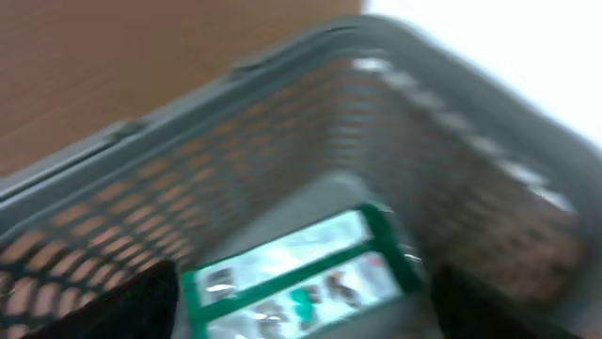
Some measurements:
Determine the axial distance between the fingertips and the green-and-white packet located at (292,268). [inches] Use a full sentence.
The forward distance from the fingertips along the tool axis to the green-and-white packet located at (292,268) is 9.4 inches.
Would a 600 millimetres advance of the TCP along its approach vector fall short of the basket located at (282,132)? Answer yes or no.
no
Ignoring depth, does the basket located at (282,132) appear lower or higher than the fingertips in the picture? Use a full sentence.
The basket located at (282,132) is higher in the picture.
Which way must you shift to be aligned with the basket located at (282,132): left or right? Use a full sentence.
In this image, the basket located at (282,132) sits on the gripper's left.
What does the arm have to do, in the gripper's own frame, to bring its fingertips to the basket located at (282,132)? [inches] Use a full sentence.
In the end effector's own frame, reaching the basket located at (282,132) takes a move of 0.9 inches to the left, 1.6 inches down and 10.0 inches forward.
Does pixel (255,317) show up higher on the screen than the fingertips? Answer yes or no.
No.
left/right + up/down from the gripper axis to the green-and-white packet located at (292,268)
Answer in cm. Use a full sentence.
To center the green-and-white packet located at (292,268) on the tool axis, the gripper moves 1.5 centimetres to the left and 22.8 centimetres down.
